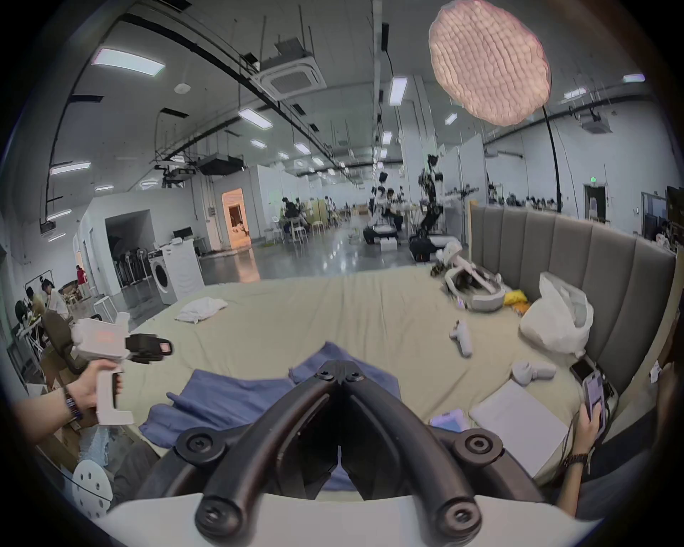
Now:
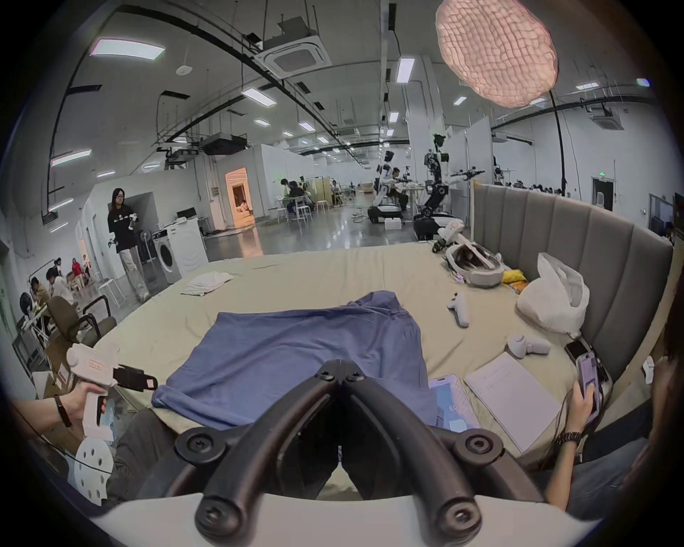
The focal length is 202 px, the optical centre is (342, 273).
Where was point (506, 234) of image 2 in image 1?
[505, 254]
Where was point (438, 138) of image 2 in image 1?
[431, 158]
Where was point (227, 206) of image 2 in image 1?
[223, 226]
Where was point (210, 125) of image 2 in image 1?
[208, 145]
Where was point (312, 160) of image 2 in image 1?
[307, 182]
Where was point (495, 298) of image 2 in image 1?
[497, 323]
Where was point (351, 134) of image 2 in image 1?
[346, 155]
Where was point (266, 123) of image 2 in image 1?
[262, 144]
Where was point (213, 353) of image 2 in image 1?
[208, 387]
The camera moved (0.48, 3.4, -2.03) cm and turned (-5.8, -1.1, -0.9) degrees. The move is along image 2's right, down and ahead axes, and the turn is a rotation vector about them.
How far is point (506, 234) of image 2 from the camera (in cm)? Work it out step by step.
Same point in image 1: (505, 254)
Lens distortion: too large to triangulate
Estimated depth ≈ 70.6 cm
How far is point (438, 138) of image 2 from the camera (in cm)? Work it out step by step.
Same point in image 1: (431, 158)
Lens distortion: too large to triangulate
Estimated depth ≈ 215.2 cm
